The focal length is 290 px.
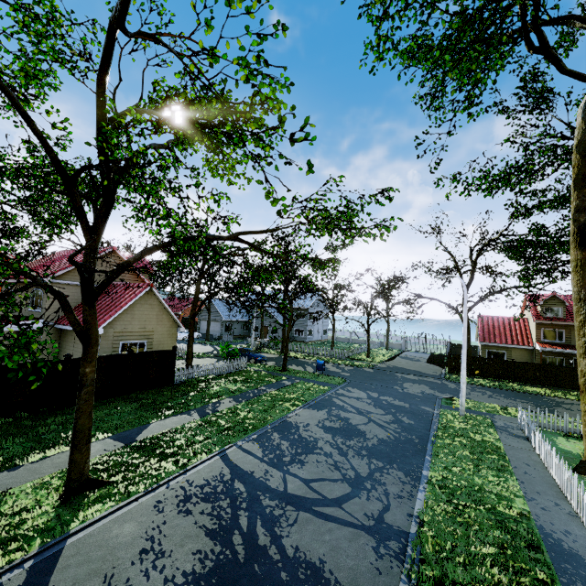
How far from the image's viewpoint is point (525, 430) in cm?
1488

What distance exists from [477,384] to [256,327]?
34773mm

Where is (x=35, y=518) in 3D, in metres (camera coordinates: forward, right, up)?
(7.12, -6.27, -5.49)

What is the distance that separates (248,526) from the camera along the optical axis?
24.4 feet

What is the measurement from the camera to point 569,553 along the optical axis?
7109 millimetres

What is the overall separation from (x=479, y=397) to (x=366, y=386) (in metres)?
8.42

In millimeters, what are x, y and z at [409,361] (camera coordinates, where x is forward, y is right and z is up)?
(40125, 15987, -9342)

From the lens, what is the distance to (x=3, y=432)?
11.0 meters

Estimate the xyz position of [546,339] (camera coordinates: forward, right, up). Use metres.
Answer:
(32.44, 28.03, -5.12)

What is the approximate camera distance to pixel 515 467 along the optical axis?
11.3 meters

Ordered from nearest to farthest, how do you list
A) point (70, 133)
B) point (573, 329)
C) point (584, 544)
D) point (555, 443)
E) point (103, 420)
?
point (584, 544) → point (103, 420) → point (555, 443) → point (70, 133) → point (573, 329)

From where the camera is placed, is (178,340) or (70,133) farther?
(178,340)

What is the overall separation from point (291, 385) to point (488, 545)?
1525 cm

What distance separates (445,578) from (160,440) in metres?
9.84

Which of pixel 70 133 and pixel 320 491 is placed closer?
pixel 320 491

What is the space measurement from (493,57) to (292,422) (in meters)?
19.3

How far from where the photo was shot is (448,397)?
2170cm

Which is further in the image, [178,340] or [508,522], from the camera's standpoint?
[178,340]

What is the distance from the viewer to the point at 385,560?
6680 mm

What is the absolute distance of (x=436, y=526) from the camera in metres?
7.75

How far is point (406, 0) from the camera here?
46.4ft

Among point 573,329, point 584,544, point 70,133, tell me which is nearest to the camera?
point 584,544

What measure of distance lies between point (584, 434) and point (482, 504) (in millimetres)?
6518
